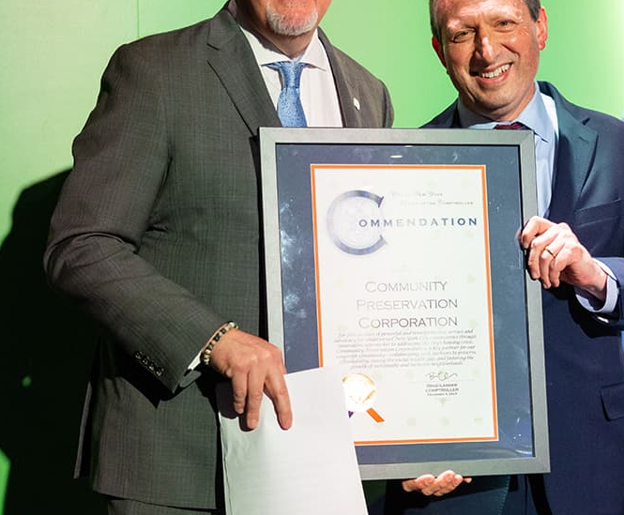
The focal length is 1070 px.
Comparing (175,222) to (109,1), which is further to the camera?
(109,1)

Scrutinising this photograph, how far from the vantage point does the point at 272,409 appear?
185cm

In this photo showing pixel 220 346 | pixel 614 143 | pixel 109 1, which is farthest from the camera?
pixel 109 1

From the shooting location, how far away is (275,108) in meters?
2.04

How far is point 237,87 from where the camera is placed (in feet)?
6.60

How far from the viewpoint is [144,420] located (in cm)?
198

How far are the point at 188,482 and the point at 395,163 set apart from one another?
0.69 metres

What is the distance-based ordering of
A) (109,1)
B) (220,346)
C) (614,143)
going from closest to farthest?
(220,346), (614,143), (109,1)

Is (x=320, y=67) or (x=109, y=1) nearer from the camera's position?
(x=320, y=67)

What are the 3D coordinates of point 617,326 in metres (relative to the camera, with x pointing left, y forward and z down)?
(-0.60, 2.07, 0.14)

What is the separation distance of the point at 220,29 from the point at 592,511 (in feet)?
3.89

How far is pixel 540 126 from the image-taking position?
2176 mm

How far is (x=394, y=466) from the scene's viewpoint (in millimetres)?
1914

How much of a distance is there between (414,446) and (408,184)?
0.47 metres

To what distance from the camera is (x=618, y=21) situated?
3.01 metres

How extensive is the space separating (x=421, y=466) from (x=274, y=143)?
634 mm

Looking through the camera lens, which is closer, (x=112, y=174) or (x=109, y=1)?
(x=112, y=174)

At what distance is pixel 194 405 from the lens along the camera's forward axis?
77.6 inches

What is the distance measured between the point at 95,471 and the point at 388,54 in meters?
1.40

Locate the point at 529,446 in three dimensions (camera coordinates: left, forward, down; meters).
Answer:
(-0.40, 1.94, 0.34)

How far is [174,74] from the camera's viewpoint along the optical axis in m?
1.98

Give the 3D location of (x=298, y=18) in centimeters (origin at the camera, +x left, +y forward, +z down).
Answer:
(3, 207, -47)

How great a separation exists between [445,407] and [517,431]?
14 cm
